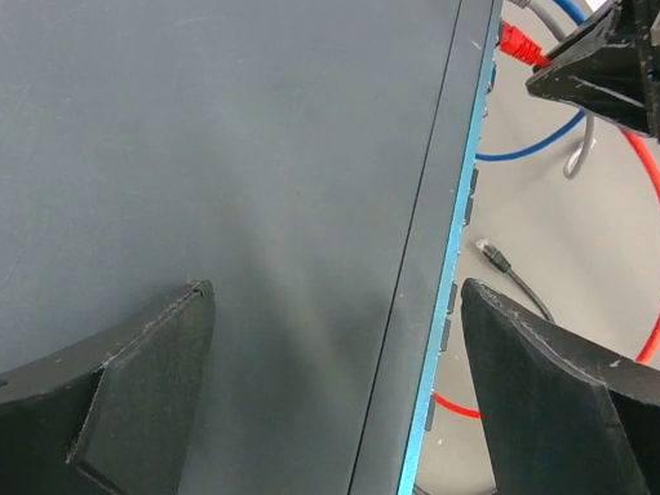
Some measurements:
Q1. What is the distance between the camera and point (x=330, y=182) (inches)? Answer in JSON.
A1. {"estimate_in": 7}

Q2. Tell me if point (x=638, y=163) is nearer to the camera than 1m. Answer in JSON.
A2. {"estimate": true}

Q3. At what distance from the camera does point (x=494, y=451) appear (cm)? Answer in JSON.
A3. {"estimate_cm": 12}

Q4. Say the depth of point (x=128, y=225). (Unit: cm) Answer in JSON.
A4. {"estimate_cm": 15}

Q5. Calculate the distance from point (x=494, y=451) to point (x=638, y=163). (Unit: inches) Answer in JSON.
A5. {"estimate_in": 26}

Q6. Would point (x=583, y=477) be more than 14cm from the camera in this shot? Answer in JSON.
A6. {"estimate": false}

